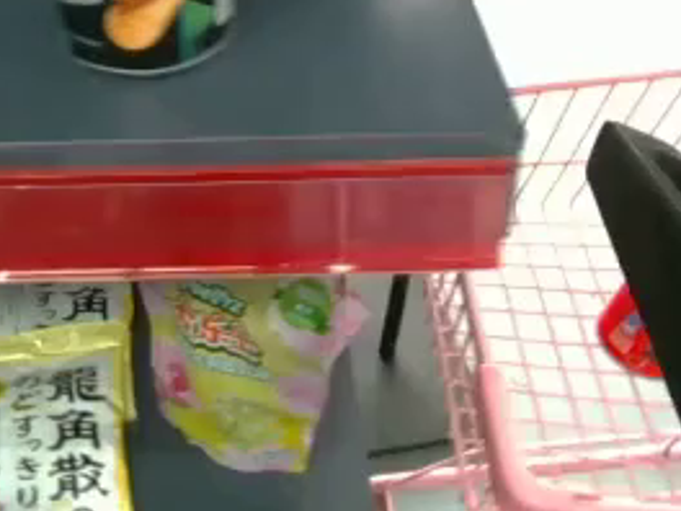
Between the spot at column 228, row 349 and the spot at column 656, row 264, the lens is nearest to the spot at column 656, row 264.
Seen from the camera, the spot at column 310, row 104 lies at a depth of 0.262 m.
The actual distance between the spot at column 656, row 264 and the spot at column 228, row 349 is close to 0.408 m.
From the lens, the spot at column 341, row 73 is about 0.272 m away.
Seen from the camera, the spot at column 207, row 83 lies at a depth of 0.267 m.
